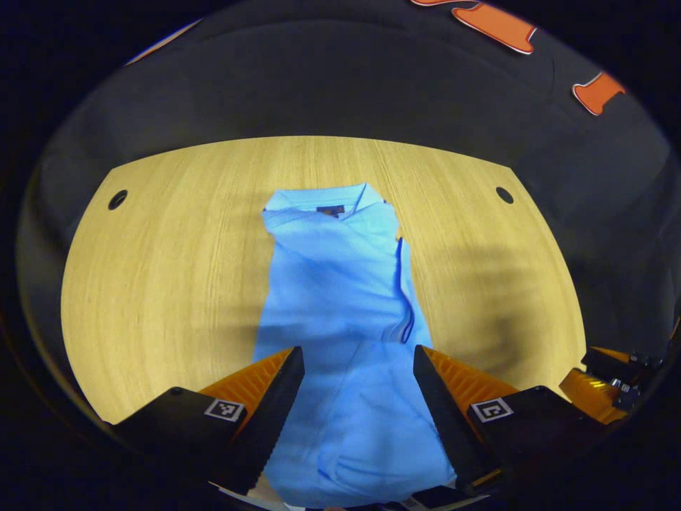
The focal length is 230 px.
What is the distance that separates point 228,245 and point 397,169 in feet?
1.017

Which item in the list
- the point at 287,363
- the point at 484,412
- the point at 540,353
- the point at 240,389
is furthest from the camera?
the point at 540,353

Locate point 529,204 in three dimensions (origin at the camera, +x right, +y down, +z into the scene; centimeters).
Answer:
(45.5, -14.8, 39.9)

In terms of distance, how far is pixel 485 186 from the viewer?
0.393 m

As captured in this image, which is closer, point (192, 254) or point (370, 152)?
point (192, 254)

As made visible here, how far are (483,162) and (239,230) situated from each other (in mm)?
554

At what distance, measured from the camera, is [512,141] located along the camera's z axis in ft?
1.070

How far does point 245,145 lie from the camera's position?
14.35 inches

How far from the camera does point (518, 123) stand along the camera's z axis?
0.262 metres

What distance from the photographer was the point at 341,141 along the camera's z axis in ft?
1.280

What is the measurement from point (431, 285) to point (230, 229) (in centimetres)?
28.2

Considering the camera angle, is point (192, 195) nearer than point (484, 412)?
No

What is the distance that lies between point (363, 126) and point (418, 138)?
0.118 m

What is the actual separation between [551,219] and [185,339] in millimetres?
779

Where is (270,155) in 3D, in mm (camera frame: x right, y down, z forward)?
(-127, -201, 354)

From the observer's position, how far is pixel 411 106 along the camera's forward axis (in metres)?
0.297

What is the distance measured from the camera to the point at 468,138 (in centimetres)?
35.4

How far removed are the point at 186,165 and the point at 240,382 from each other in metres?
0.430

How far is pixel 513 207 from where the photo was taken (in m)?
0.381

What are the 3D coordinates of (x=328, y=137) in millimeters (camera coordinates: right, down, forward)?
(-29, -265, 394)

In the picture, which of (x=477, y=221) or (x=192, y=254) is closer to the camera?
(x=192, y=254)

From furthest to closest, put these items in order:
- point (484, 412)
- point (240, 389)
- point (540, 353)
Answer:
point (540, 353)
point (240, 389)
point (484, 412)

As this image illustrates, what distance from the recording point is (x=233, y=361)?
212 mm
